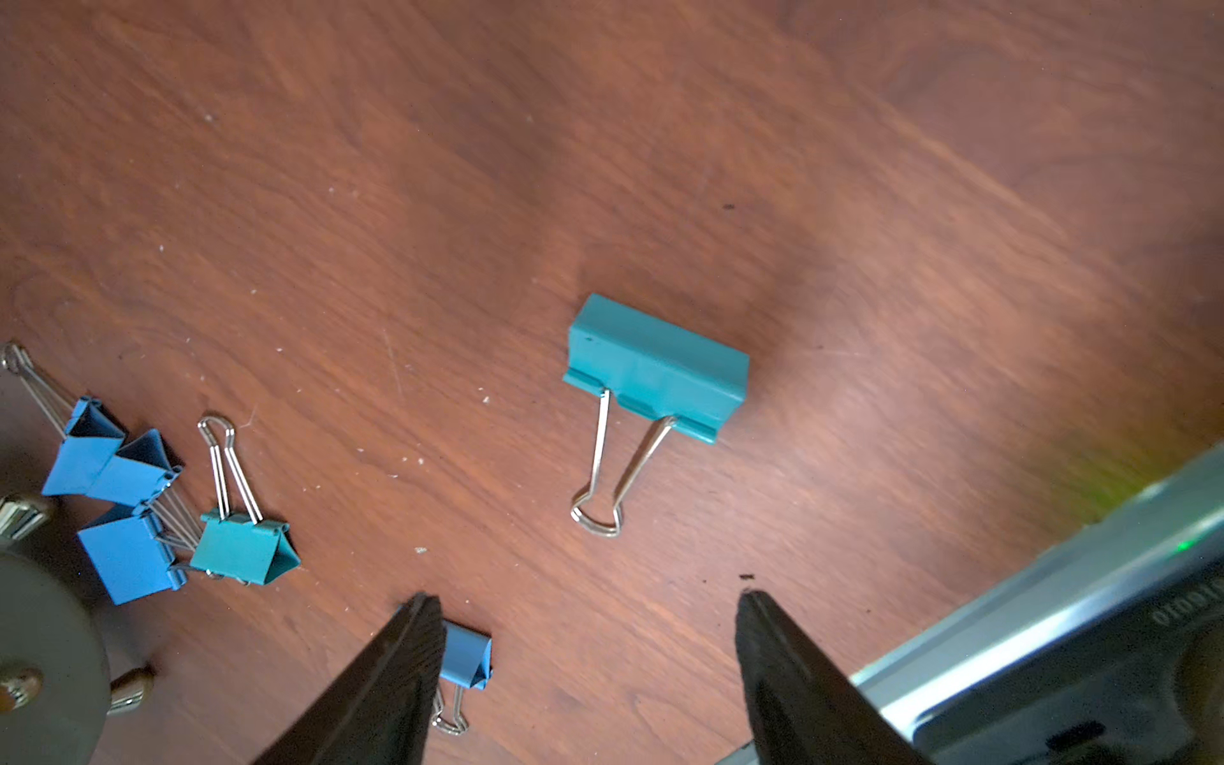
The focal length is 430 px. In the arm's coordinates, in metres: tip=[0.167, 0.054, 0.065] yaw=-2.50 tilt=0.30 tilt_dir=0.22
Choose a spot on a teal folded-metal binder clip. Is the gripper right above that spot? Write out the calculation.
Teal folded-metal binder clip: pixel (673, 375)
Spot straight below the gripper: (643, 472)
Offset right in the image ≈ 0.010 m
Offset up in the image ≈ 0.040 m
Image right, in the arm's axes = (cos(yaw), sin(yaw)) = (cos(-2.50), sin(-2.50)) = (-0.801, -0.598)
Image up, in the arm's axes = (-sin(yaw), cos(yaw)) = (0.598, -0.801)
Move = offset right × image right + offset up × image up = 0.010 × (-0.801, -0.598) + 0.040 × (0.598, -0.801) = (0.016, -0.038) m
New position = tip + move = (0.167, 0.054) + (0.016, -0.038) = (0.183, 0.016) m
Distance to move = √(0.016² + (-0.038)²) = 0.041 m
Lined up (within 0.02 m)? 0.041 ≥ 0.02, so no
